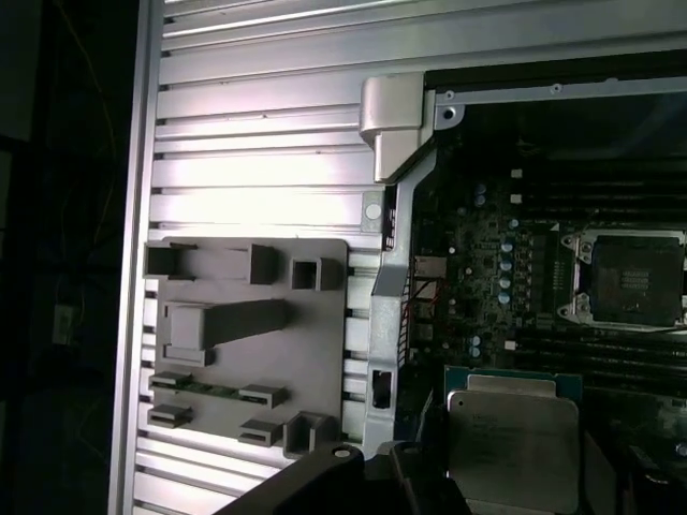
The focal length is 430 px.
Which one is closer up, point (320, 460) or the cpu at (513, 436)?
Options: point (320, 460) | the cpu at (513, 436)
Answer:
point (320, 460)
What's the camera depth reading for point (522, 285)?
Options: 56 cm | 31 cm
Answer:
31 cm
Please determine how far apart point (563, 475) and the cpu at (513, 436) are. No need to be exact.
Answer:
2 cm
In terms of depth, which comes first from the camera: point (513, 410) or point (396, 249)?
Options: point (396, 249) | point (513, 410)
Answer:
point (513, 410)
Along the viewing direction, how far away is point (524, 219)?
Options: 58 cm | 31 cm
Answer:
31 cm
